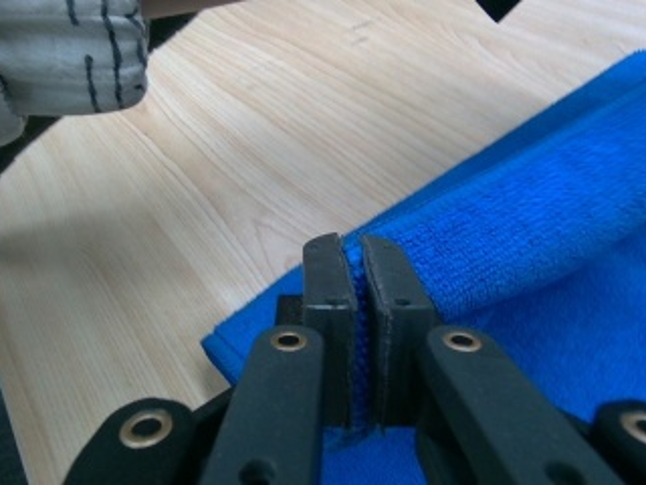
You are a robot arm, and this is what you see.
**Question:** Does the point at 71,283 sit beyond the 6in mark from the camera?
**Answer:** Yep.

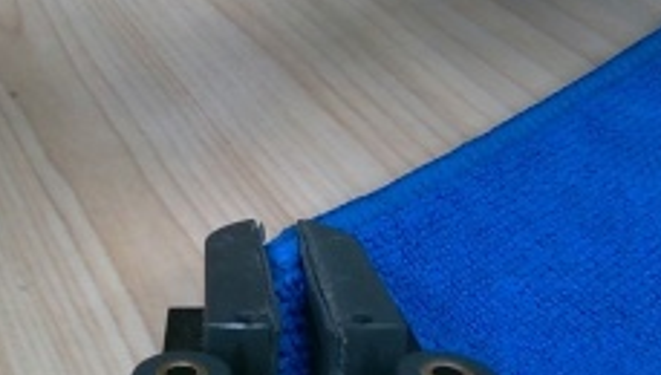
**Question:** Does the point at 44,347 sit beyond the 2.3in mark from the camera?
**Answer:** Yep.

